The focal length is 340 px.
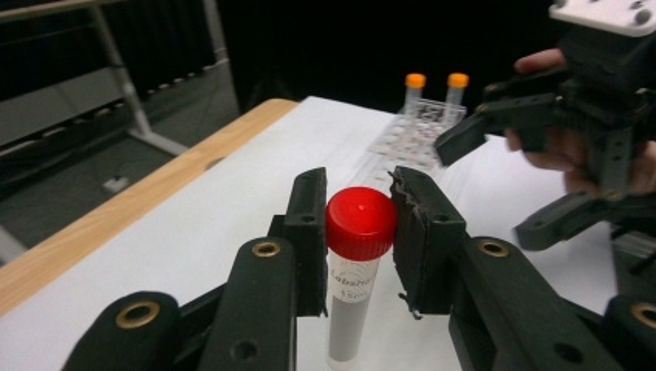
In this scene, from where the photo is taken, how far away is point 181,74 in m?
2.342

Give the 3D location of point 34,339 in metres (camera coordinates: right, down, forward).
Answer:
(-0.261, 0.136, 0.297)

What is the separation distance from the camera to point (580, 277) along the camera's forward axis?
332 millimetres

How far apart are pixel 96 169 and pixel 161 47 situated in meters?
0.992

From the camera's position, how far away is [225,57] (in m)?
2.699

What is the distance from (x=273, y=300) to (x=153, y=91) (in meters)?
2.519

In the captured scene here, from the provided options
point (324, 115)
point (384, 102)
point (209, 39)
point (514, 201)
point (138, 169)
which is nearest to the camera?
point (514, 201)

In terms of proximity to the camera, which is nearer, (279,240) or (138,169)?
(279,240)

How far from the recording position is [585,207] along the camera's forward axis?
0.177 m

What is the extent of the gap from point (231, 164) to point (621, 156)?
17.42 inches

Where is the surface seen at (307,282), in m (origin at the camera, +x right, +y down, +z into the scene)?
(-0.005, 0.022, 0.078)

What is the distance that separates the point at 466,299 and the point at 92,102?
1.883m

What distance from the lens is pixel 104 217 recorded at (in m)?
0.447

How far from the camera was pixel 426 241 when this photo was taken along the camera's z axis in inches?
2.92

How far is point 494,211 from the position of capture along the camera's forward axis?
40.9 centimetres

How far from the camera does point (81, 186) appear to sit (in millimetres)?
1479

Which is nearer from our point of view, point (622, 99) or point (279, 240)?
point (279, 240)

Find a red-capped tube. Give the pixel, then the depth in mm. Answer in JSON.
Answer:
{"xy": [355, 271], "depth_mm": 103}
